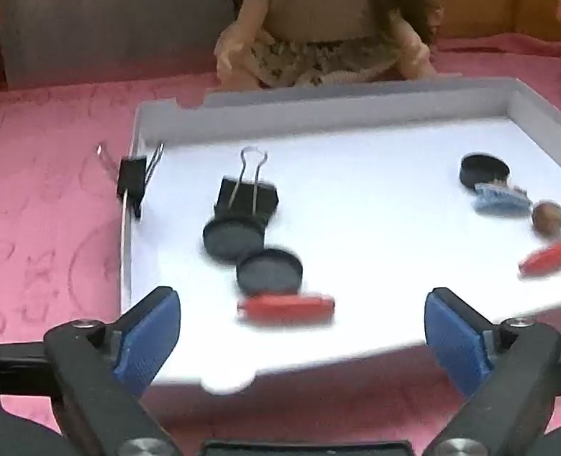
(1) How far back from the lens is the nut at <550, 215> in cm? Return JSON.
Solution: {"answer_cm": 29.3}
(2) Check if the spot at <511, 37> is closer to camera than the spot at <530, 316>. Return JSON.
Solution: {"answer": false}
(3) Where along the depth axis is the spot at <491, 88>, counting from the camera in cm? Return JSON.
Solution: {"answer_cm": 39.7}
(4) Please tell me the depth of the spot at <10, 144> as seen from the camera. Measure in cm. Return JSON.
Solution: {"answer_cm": 37.8}
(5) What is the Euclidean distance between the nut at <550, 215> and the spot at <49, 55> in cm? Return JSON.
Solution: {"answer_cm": 43.9}
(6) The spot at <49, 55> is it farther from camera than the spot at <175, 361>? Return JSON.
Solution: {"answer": true}
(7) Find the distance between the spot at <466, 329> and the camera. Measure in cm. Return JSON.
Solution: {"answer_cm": 11.3}
